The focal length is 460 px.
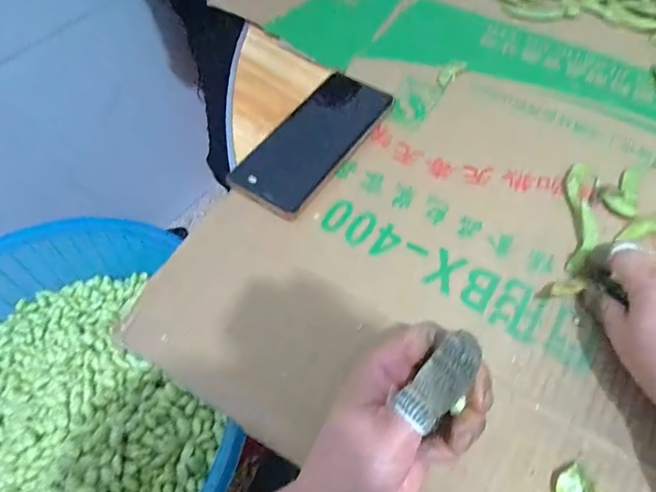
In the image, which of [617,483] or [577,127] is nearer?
[617,483]

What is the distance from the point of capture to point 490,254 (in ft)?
1.161

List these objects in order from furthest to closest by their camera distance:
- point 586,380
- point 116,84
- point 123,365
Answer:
point 116,84 > point 123,365 > point 586,380

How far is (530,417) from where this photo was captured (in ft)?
0.956

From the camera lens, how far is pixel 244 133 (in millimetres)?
445

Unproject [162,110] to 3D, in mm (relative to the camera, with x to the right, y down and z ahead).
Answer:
(-422, -347, 1195)

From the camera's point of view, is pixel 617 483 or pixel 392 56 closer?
pixel 617 483

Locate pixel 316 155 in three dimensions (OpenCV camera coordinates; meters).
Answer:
(-0.009, -0.081, 0.405)

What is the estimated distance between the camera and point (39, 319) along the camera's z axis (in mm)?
565

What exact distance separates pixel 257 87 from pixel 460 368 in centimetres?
36.2

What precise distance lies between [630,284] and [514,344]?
8.5cm

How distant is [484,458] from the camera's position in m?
0.281

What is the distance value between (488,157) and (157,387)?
1.273ft

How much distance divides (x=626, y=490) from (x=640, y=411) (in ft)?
0.172

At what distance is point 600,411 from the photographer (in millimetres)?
290

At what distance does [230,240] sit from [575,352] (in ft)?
0.880

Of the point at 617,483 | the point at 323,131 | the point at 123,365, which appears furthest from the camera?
the point at 123,365

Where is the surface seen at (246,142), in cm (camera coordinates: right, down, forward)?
(-7.6, -9.9, 43.9)

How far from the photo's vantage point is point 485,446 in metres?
0.284

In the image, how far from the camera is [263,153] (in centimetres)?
41.3

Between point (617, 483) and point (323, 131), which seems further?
point (323, 131)

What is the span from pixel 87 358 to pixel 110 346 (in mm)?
25

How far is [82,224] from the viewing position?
570mm
